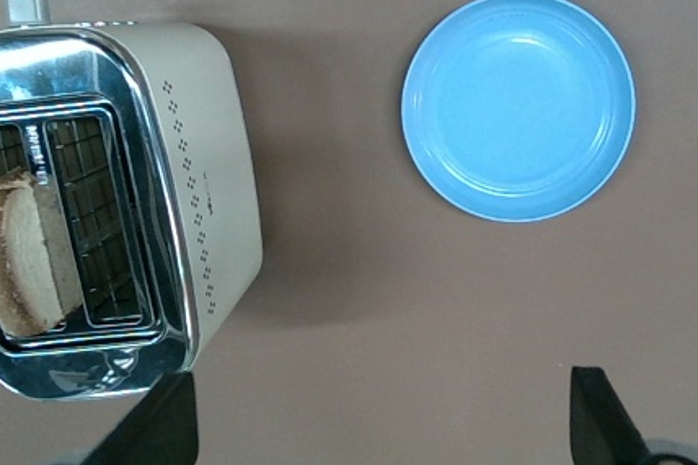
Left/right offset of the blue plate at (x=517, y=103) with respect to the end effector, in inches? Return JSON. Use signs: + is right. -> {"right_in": 3.5}
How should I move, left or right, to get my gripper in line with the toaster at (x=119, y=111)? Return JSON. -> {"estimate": "left"}
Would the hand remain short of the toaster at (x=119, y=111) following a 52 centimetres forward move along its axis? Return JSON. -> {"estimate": false}
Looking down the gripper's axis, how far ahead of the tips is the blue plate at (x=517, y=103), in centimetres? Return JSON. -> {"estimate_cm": 39.4}
